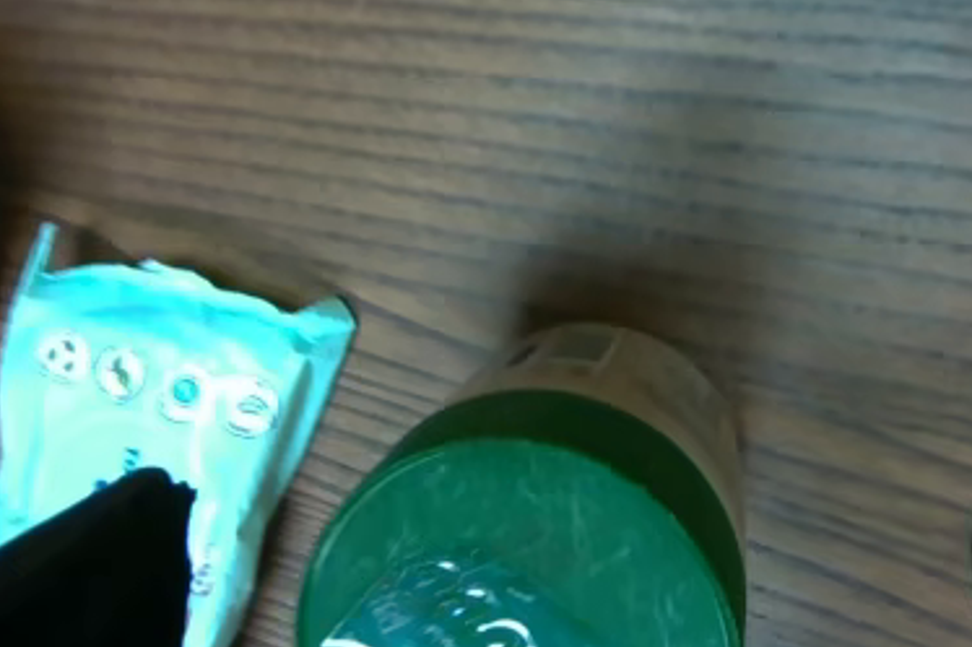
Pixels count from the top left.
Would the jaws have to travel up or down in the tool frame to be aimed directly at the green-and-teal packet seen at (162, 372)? Go down.
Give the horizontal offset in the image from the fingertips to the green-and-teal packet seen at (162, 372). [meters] 0.101 meters left or so.
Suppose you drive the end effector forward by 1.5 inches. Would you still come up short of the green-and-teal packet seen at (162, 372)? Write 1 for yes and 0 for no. 1
